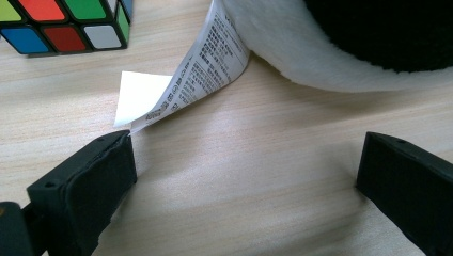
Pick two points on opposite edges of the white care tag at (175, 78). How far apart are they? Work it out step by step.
Physical size ≈ 6.8 cm
Edge pixels: (118, 125), (234, 31)
Size in pixels = √((234 - 118)² + (125 - 31)²) = 149 px
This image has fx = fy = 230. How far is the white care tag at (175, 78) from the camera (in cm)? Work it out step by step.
Depth = focal length × physical size / size in pixels = 230 × 6.8 / 149 = 10.5 cm
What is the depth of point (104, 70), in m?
0.123
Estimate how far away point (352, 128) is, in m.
0.107
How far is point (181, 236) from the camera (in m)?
0.086
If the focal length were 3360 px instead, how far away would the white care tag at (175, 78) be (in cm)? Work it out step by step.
Depth = focal length × physical size / size in pixels = 3360 × 6.8 / 149 = 153.3 cm
